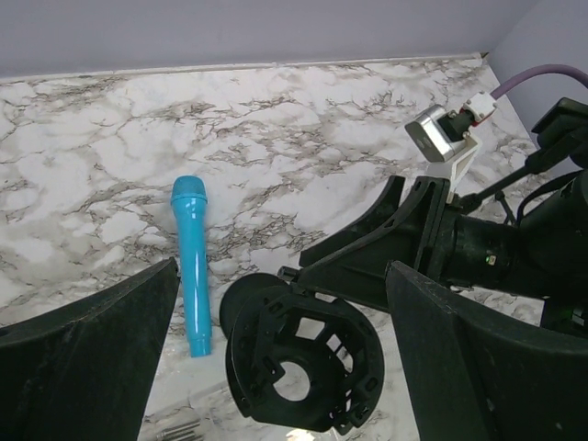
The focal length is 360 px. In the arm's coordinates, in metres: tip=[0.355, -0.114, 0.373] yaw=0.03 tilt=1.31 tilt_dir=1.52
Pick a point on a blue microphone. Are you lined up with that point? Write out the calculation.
Blue microphone: at (188, 193)
Going straight down, the gripper lands at: (243, 315)
Gap right in the picture: about -0.054 m
Gap up in the picture: about 0.187 m
Picture right, in the arm's axes = (cos(yaw), sin(yaw)) = (cos(0.03), sin(0.03)) = (1.000, 0.030)
Picture up, in the arm's axes = (-sin(yaw), cos(yaw)) = (-0.030, 1.000)
Move = gap right * picture right + gap up * picture up = -0.054 * (1.000, 0.030) + 0.187 * (-0.030, 1.000) = (-0.060, 0.185) m
New position = tip + move = (0.355, -0.114) + (-0.060, 0.185) = (0.295, 0.071) m
Length of the move = sqrt((-0.060)^2 + 0.185^2) = 0.194 m
Lined up (within 0.02 m)? 0.194 >= 0.02, so no
